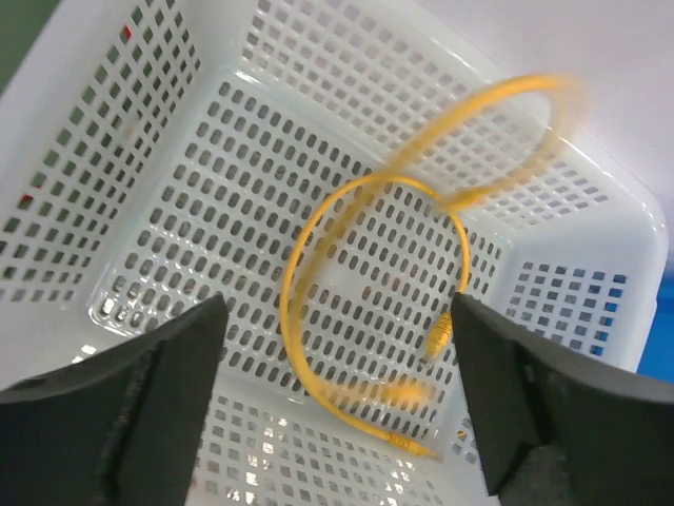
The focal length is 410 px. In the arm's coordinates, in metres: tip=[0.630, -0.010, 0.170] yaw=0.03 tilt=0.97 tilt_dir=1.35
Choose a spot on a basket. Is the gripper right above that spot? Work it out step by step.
Basket: pixel (176, 134)
Spot straight below the gripper: (270, 292)
Error right in the image ≈ -0.061 m
Error up in the image ≈ 0.101 m
Image right, in the arm's axes = (cos(yaw), sin(yaw)) = (cos(0.03), sin(0.03)) = (1.000, 0.030)
Image up, in the arm's axes = (-sin(yaw), cos(yaw)) = (-0.030, 1.000)
Move = error right × image right + error up × image up = -0.061 × (1.000, 0.030) + 0.101 × (-0.030, 1.000) = (-0.064, 0.099) m
New position = tip + move = (0.630, -0.010) + (-0.064, 0.099) = (0.566, 0.089) m
Length of the move = √((-0.064)² + 0.099²) = 0.118 m
Lined up (within 0.02 m)? 0.118 ≥ 0.02, so no
